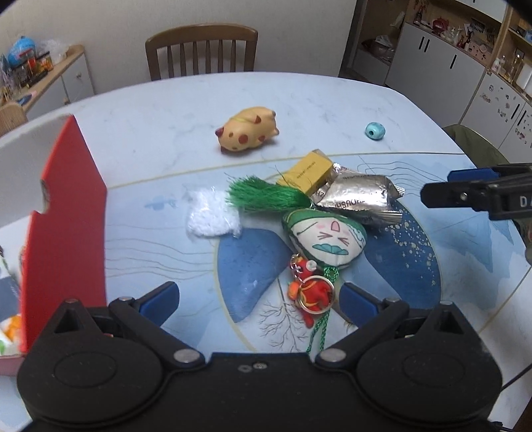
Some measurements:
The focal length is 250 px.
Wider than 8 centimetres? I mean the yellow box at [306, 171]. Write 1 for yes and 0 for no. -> 0
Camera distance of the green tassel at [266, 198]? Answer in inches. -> About 8.8 inches from the camera.
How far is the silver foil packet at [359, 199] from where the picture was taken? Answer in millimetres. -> 224 millimetres, roughly.
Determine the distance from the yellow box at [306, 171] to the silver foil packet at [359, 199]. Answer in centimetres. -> Somewhere around 6.0 centimetres.
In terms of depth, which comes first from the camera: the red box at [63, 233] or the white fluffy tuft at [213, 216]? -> The closer one is the red box.
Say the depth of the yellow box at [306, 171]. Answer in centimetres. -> Approximately 24.3 centimetres.
